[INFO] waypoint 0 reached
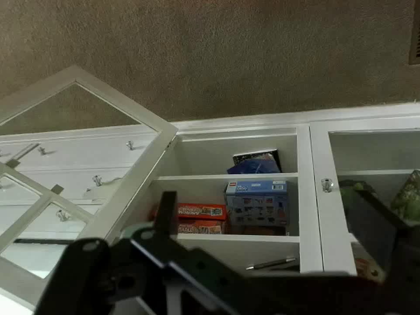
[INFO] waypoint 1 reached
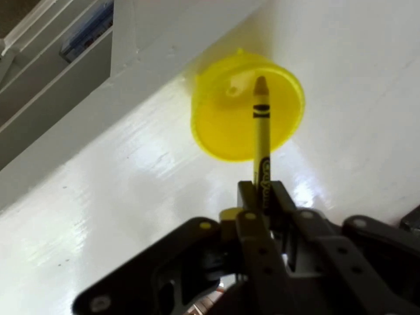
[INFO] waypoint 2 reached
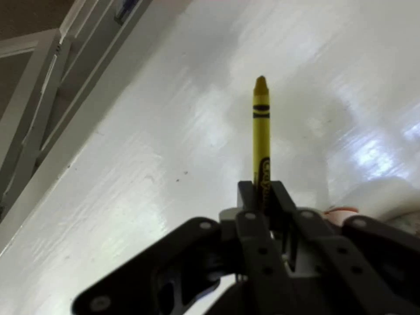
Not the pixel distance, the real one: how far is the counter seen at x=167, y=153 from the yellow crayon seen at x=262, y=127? 0.082 m.
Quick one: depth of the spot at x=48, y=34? 1.069 m.
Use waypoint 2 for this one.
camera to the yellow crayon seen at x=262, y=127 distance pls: 0.154 m.
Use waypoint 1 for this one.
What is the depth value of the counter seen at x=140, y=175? 0.222 m.
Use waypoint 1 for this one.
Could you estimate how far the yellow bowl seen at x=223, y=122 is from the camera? 0.178 m.
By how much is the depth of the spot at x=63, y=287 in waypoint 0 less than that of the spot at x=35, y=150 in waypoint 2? 0.597 m.
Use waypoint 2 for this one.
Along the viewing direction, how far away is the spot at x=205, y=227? 0.117 m.
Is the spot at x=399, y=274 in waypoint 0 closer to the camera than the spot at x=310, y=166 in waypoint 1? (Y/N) Y.
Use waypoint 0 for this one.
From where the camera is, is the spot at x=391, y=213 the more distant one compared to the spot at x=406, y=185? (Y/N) N.
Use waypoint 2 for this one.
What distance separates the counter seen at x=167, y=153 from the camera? 0.215 m.
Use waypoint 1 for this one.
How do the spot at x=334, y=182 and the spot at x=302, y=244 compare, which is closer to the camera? The spot at x=302, y=244.
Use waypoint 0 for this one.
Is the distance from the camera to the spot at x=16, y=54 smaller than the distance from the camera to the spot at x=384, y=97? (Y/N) N.
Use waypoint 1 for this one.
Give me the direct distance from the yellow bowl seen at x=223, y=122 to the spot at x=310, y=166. 0.114 m.
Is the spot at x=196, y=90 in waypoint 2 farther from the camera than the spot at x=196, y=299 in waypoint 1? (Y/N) Y.
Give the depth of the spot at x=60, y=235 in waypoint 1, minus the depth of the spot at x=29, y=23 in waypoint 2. -0.848 m.
